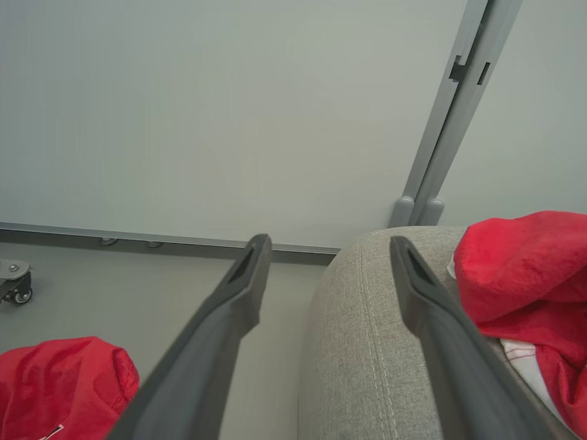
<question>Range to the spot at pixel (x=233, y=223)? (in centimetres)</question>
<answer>about 65.5 centimetres</answer>
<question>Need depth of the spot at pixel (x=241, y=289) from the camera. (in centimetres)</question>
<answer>about 8.6 centimetres</answer>
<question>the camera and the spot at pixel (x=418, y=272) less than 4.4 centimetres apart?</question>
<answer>no</answer>
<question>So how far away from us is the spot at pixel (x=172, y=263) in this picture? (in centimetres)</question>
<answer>about 72.0 centimetres</answer>
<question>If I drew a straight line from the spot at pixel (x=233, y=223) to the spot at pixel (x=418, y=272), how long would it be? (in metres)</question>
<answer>about 0.590 metres</answer>
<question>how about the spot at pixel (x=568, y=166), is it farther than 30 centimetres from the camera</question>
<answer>yes</answer>
